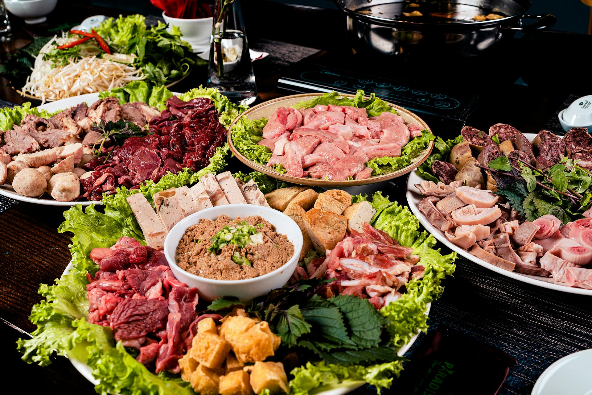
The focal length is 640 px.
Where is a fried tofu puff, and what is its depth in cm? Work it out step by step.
Position in the image: (250, 338)
Opposite edges: (222, 324), (275, 351)
Span in pixels = √((275 - 222)² + (351 - 324)²) = 59 px
True span ≈ 4.5 cm
Depth = focal length · true span / span in pixels = 640 · 4.5 / 59 = 48.8 cm
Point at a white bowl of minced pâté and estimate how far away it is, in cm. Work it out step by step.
Position in the image: (234, 250)
Opposite edges: (165, 254), (301, 247)
Span in pixels = √((301 - 165)² + (254 - 247)²) = 136 px
True span ≈ 12.0 cm
Depth = focal length · true span / span in pixels = 640 · 12.0 / 136 = 56.5 cm
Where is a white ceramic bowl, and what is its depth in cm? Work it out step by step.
Position in the image: (236, 285)
Opposite edges: (167, 260), (301, 247)
Span in pixels = √((301 - 167)² + (260 - 247)²) = 135 px
True span ≈ 11.5 cm
Depth = focal length · true span / span in pixels = 640 · 11.5 / 135 = 54.5 cm
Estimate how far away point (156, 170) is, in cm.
72.8
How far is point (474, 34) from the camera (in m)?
0.779
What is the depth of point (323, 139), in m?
0.747
